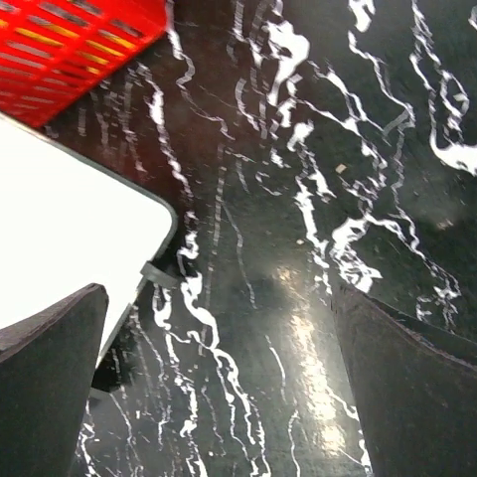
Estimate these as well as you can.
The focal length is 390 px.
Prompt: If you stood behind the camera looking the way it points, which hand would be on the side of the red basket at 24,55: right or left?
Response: left

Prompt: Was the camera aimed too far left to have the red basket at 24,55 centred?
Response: no

